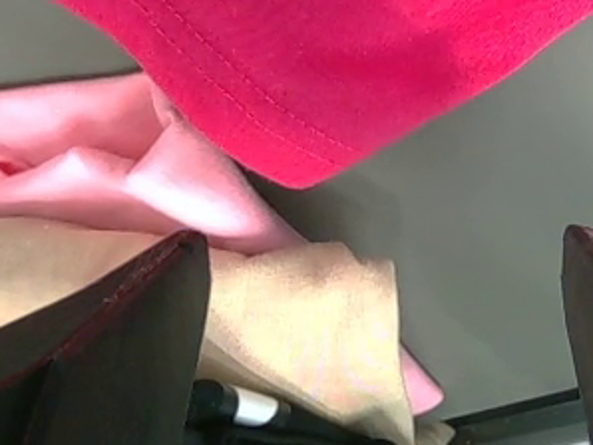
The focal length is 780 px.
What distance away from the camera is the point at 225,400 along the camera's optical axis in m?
0.212

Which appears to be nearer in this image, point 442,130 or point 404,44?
point 404,44

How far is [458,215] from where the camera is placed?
234 millimetres

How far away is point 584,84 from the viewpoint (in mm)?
186

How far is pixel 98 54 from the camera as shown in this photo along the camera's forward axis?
8.43 inches

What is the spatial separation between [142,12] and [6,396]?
112 millimetres

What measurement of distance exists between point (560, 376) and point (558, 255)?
7.6 cm

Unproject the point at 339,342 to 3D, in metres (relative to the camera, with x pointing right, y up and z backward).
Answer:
(0.013, -0.034, -0.224)

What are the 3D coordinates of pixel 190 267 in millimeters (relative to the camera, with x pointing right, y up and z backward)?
(-18, -8, -141)

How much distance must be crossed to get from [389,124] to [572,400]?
0.177 meters

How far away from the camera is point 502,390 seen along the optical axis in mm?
310

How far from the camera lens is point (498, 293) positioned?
261 millimetres

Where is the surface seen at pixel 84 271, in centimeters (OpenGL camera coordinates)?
(-5.8, -1.3, -22.3)

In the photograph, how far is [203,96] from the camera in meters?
0.181

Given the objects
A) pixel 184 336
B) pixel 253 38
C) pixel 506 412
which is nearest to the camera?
pixel 184 336

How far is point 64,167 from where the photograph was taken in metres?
0.228

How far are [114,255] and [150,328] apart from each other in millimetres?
111

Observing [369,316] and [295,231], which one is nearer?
[369,316]

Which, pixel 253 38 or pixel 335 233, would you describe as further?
pixel 335 233

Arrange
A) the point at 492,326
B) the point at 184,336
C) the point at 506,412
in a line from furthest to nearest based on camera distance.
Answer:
the point at 506,412
the point at 492,326
the point at 184,336

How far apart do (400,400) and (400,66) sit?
0.126 metres

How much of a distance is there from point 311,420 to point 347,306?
0.047 metres

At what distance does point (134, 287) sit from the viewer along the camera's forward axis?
0.115m
